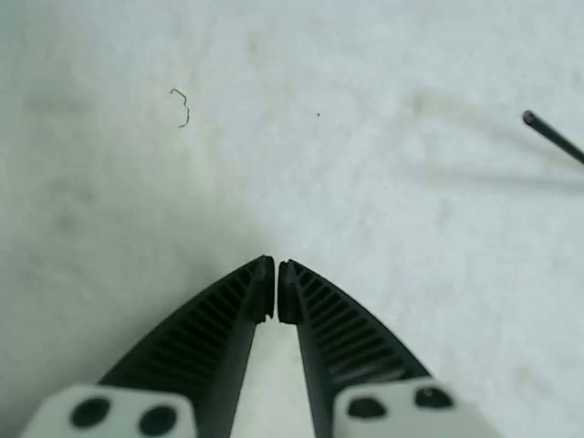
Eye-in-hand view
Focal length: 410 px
distant one of point (142, 404), point (213, 196) ... Point (213, 196).
camera depth of point (519, 422) ... 15 cm.
est. distance point (576, 172) to point (142, 404) ... 16 cm.
point (479, 320) → point (377, 259) length ... 4 cm.
range point (203, 239) to point (519, 422) ... 13 cm.
lens-to-point (377, 259) distance ... 14 cm.
distance camera to point (203, 239) ... 14 cm.
